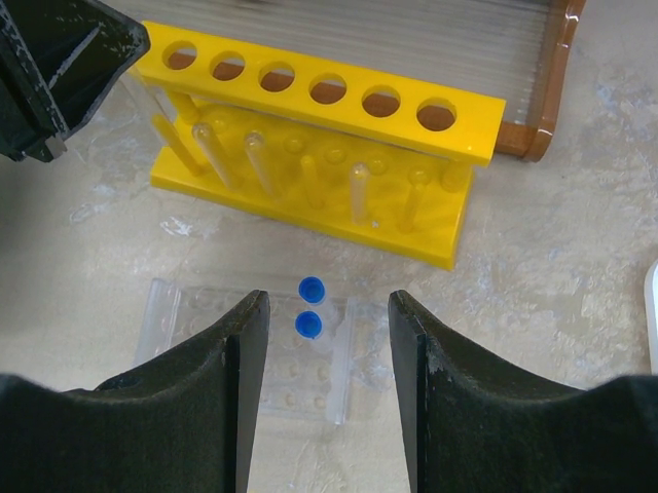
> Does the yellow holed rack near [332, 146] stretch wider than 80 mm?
Yep
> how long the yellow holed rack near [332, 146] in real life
220 mm
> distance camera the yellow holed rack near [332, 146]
329 mm
